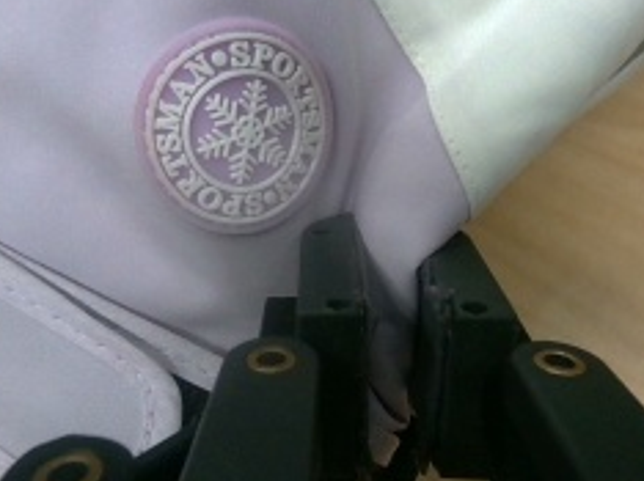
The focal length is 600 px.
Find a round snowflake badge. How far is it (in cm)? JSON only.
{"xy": [235, 97], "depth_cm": 8.9}
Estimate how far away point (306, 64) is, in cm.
9.0
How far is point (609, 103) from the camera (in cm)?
19.8
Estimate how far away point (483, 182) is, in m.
0.09
